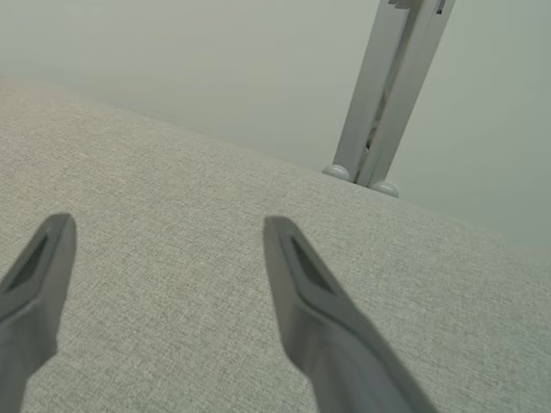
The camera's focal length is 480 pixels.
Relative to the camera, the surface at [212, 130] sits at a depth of 76.6 centimeters.
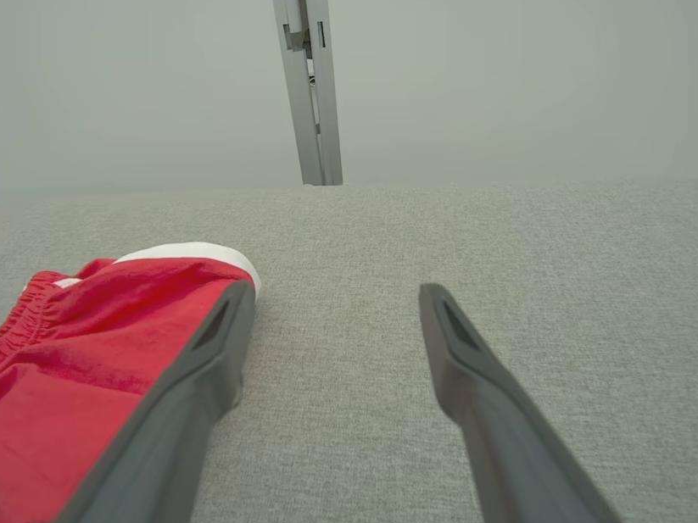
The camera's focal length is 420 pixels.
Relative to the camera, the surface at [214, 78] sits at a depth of 67.7 centimeters.
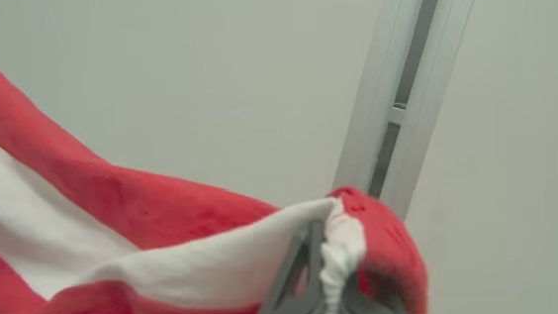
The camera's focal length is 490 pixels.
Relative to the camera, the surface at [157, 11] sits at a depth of 60.7 centimeters.
